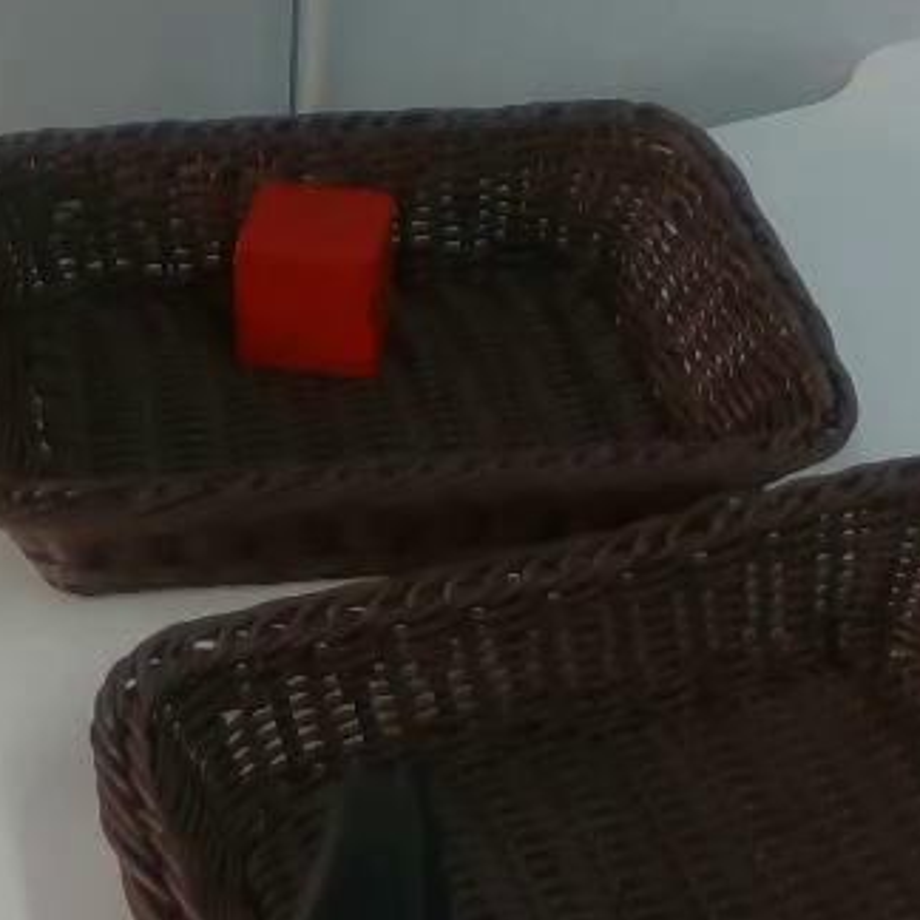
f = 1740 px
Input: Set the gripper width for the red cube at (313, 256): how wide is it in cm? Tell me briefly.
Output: Around 5.2 centimetres, I'd say.
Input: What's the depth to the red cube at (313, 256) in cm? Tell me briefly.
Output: Roughly 58.8 centimetres.
